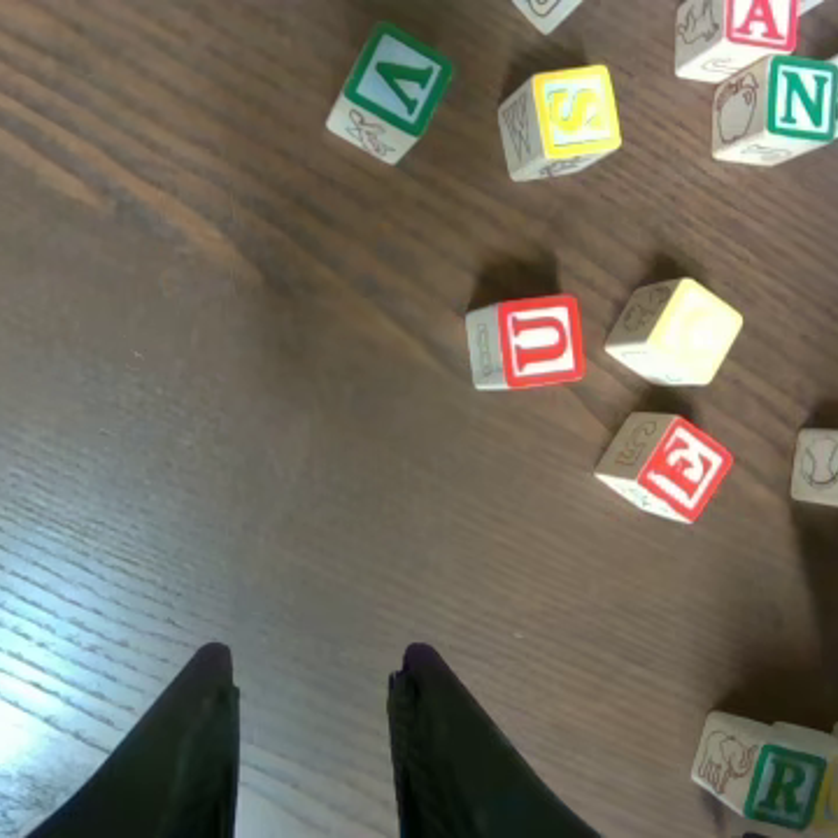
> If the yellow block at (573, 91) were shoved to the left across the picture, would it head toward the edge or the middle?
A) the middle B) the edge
A)
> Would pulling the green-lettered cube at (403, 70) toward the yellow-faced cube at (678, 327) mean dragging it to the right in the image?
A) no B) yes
B)
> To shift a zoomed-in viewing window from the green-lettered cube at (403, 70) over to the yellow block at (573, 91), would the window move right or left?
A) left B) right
B)
